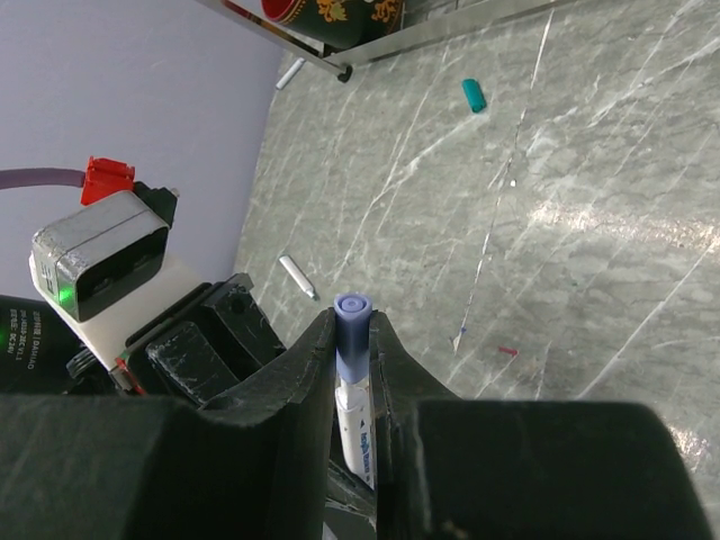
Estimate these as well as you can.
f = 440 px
(1) From the camera, how far is the spot at (29, 196)?
a. 60.6 centimetres
b. 125.6 centimetres
c. 87.2 centimetres
Solution: a. 60.6 centimetres
(2) From the camera, how far is the spot at (334, 183)?
a. 55.1 centimetres
b. 30.2 centimetres
Solution: a. 55.1 centimetres
(3) From the camera, how far is the spot at (261, 470)?
a. 1.7 centimetres
b. 3.7 centimetres
c. 5.3 centimetres
d. 2.5 centimetres
Solution: c. 5.3 centimetres
(4) From the camera, how far is the spot at (180, 90)?
a. 68.2 centimetres
b. 35.3 centimetres
Solution: a. 68.2 centimetres
(5) From the camera, how far is the spot at (511, 137)?
a. 51.7 centimetres
b. 35.6 centimetres
Solution: b. 35.6 centimetres
(6) From the camera, how far is the spot at (606, 313)?
a. 28.2 centimetres
b. 14.5 centimetres
Solution: a. 28.2 centimetres
